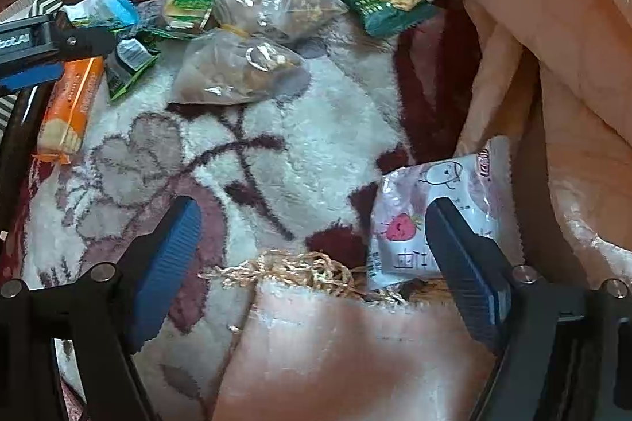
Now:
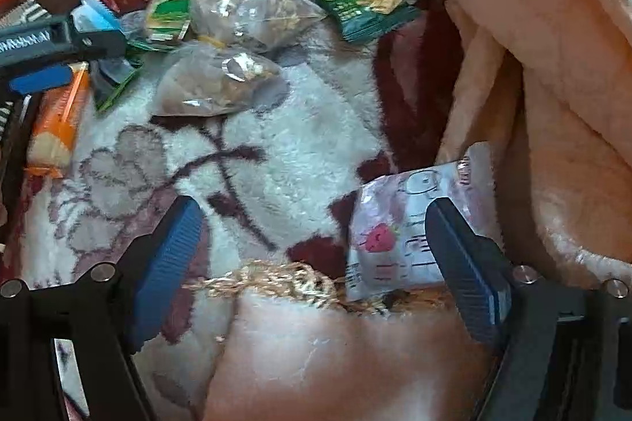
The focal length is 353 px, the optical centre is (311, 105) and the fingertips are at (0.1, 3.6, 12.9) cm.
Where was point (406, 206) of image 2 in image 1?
[427, 196]
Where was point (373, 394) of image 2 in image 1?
[390, 384]
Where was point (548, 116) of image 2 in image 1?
[565, 113]
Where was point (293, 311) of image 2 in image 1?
[311, 300]
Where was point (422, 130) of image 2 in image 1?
[440, 126]
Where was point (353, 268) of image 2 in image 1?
[373, 257]
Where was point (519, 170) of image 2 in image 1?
[536, 162]
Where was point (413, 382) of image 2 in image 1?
[429, 372]
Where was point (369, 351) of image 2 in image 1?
[386, 341]
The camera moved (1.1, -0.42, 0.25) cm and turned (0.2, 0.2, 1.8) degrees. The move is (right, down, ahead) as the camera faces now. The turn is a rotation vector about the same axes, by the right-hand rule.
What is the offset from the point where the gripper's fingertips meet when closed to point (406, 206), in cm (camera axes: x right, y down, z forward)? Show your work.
In image 1: (427, 196)
Lens distortion: too large to triangulate
Depth by eye ≈ 14.2 cm
Right of the camera ≈ 4.0 cm
Down from the camera ≈ 4.3 cm
From the fingertips = (right, down, depth) - fingertips = (4.0, 4.3, 14.2) - (0.1, 3.6, 12.9) = (3.9, 0.7, 1.3) cm
Would the fingertips close on that exact spot? maybe
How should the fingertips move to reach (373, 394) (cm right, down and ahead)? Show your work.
In image 1: (390, 384)
Lens distortion: too large to triangulate
Depth by eye ≈ 11.2 cm
Right of the camera ≈ 2.7 cm
Down from the camera ≈ 12.4 cm
From the fingertips = (right, down, depth) - fingertips = (2.7, 12.4, 11.2) - (0.1, 3.6, 12.9) = (2.6, 8.8, -1.7) cm
Would the fingertips close on that exact spot? no
